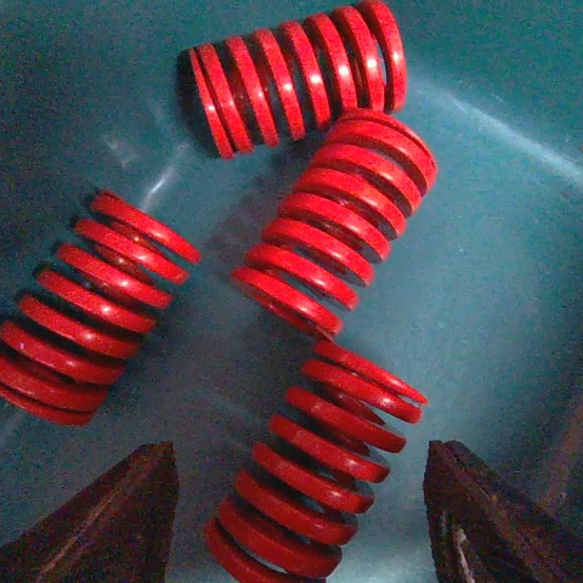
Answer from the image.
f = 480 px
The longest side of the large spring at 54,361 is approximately 2.0 in.
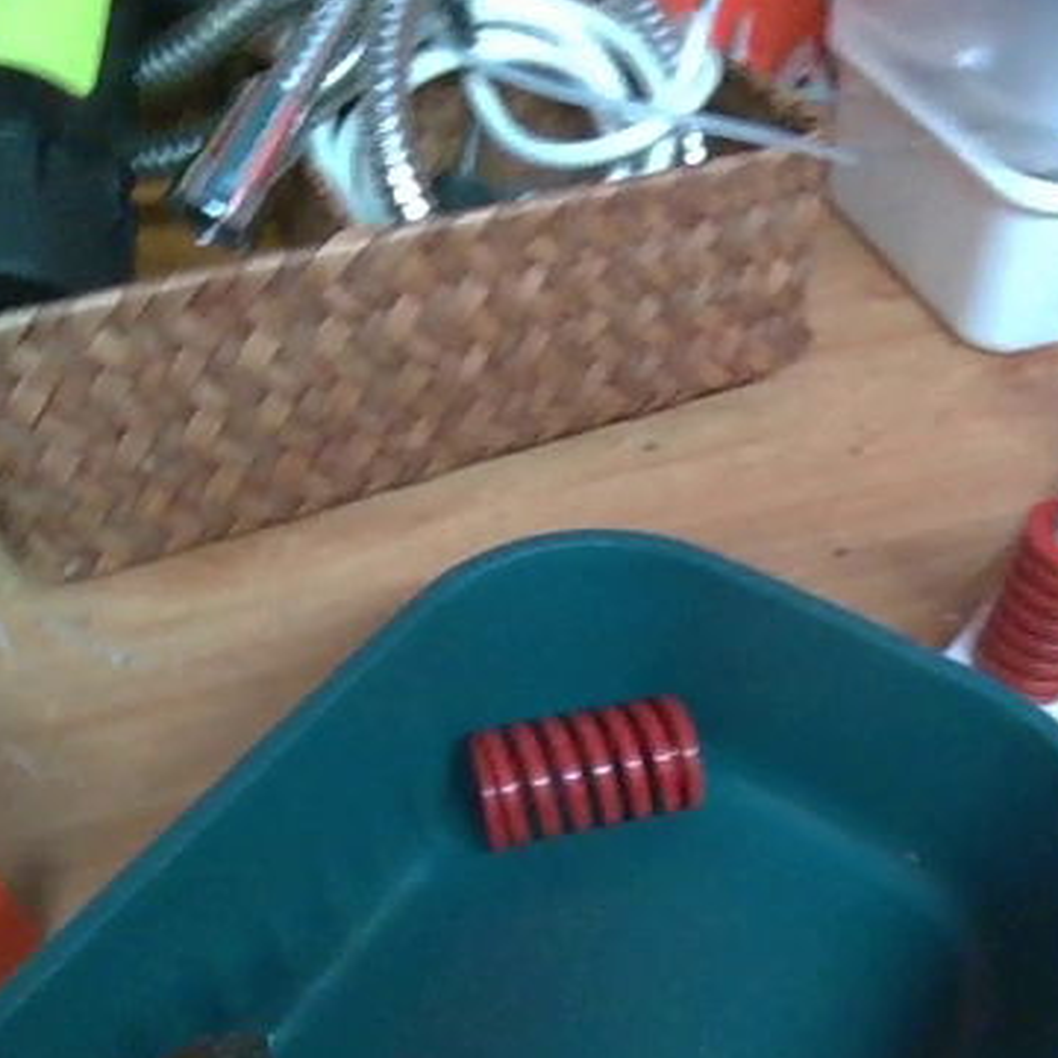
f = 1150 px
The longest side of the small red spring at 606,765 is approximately 2.1 in.
